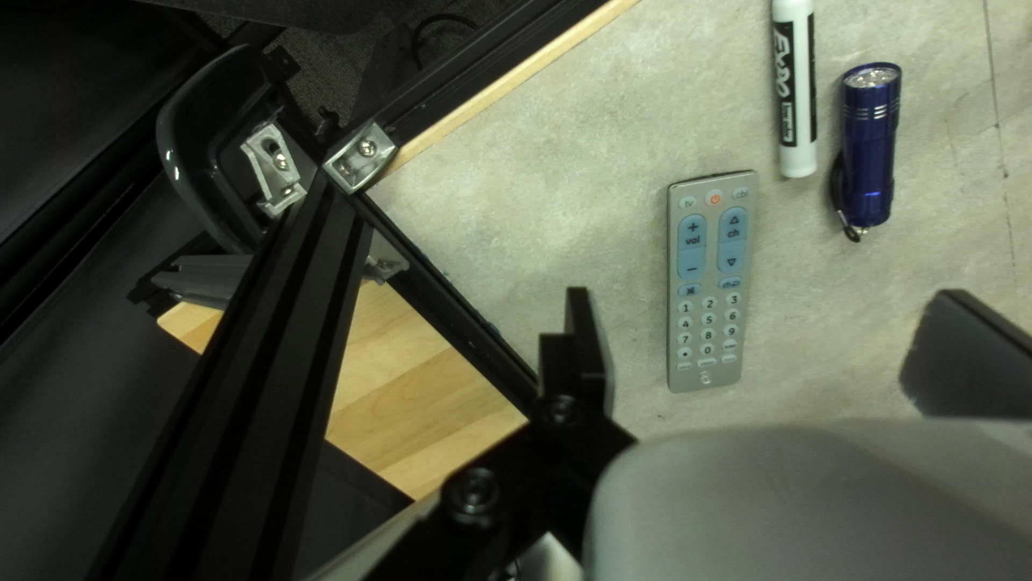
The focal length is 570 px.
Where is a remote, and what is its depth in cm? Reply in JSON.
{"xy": [711, 202], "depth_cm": 30.8}
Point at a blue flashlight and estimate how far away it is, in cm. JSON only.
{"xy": [861, 172], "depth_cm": 30.6}
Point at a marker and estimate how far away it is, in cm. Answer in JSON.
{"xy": [790, 96], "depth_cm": 28.1}
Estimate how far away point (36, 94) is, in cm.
67.4
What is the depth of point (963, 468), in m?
0.074
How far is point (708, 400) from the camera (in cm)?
43.6
